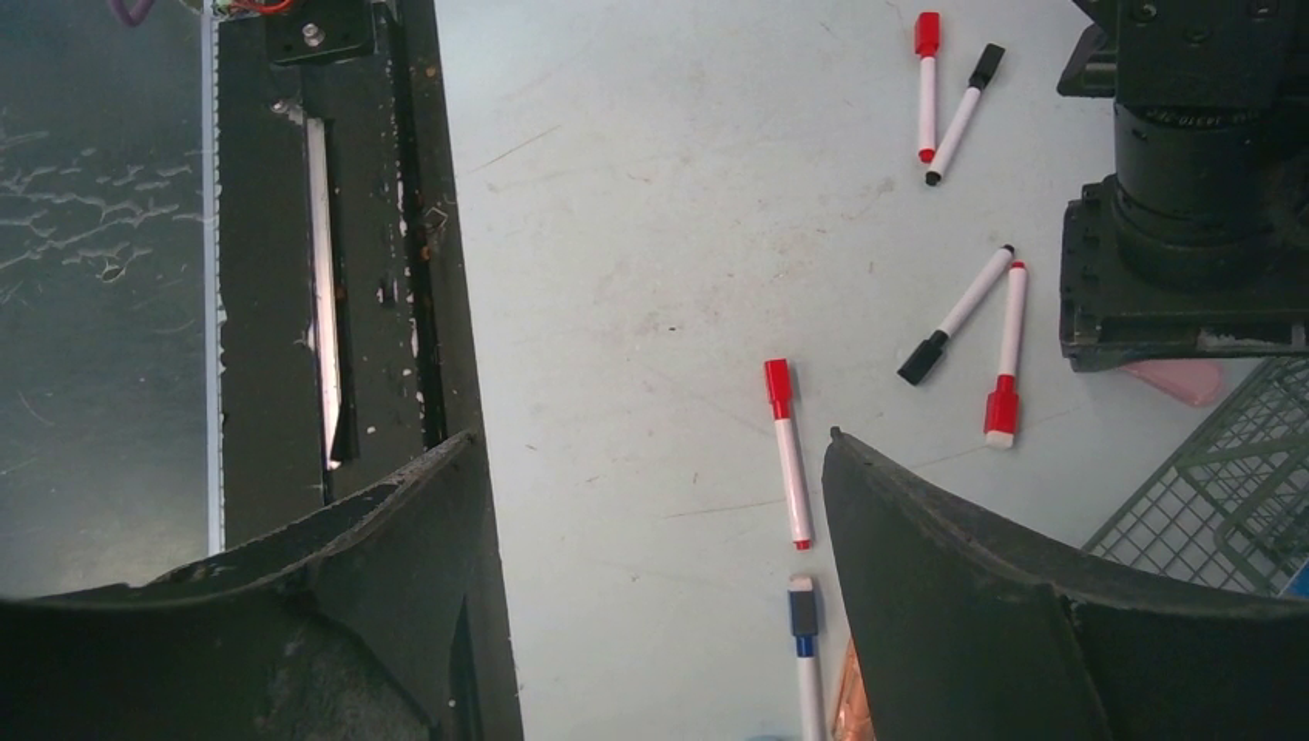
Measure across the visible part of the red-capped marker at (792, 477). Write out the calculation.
Real size ≈ 10.4 cm
Endpoints: (775, 360), (803, 550)
Size in pixels = sqrt((803 - 775)^2 + (550 - 360)^2) = 192 px
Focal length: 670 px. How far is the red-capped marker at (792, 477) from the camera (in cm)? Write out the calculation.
Depth = focal length * real size / size in pixels = 670 * 10.4 / 192 = 36.3 cm
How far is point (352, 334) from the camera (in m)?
0.400
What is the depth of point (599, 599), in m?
0.359
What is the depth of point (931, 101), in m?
0.418
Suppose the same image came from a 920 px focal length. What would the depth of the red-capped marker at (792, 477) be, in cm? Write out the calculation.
Depth = focal length * real size / size in pixels = 920 * 10.4 / 192 = 49.8 cm
